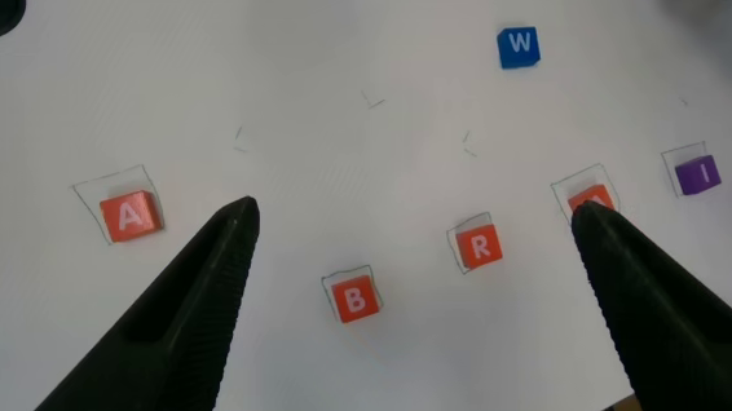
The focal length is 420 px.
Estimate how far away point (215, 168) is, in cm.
31.5
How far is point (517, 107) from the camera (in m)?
0.37
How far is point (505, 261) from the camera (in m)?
0.36
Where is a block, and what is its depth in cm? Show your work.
Location: (131, 213)
Edge pixels: (124, 195), (138, 237)
Apparent size = √((138 − 124)² + (237 − 195)²) = 44 px
Actual size ≈ 3.0 cm
Distance from the camera = focal length × actual size / apparent size = 420 × 3.0 / 44 = 28.6 cm
